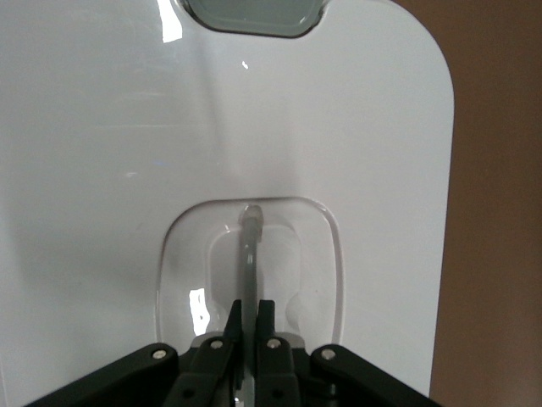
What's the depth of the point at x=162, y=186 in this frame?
Maybe 13.9 centimeters.
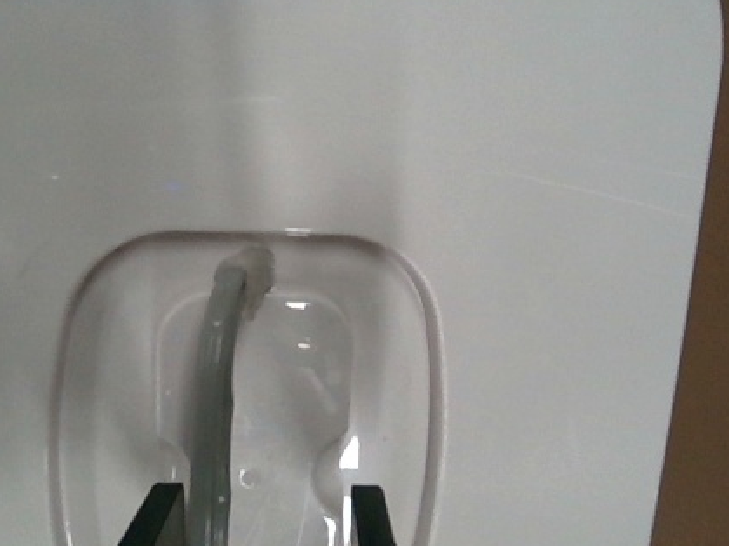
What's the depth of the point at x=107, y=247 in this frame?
Maybe 15.3 centimeters.
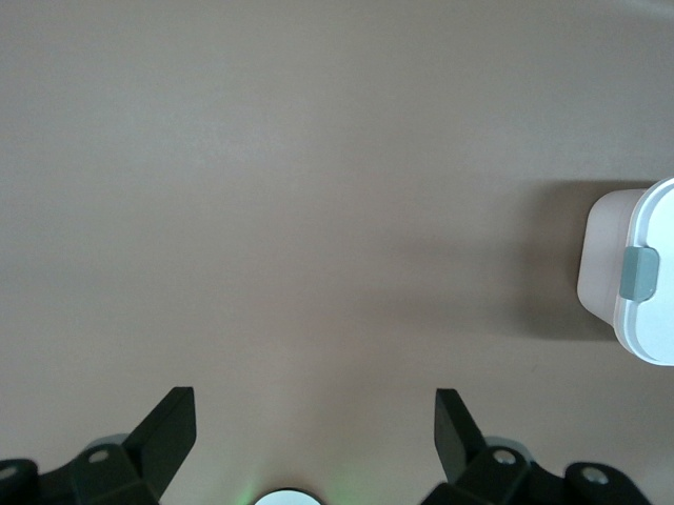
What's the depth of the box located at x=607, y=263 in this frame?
Maybe 54.9 centimeters.
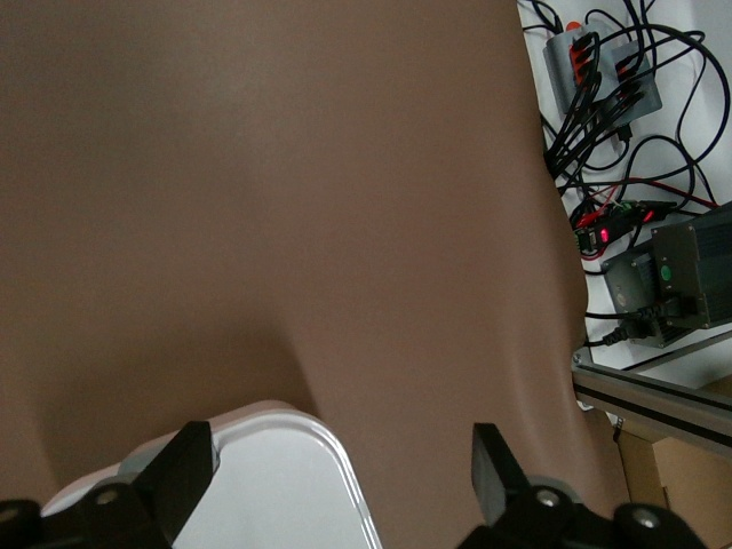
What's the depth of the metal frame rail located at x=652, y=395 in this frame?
Maybe 43.8 centimeters.
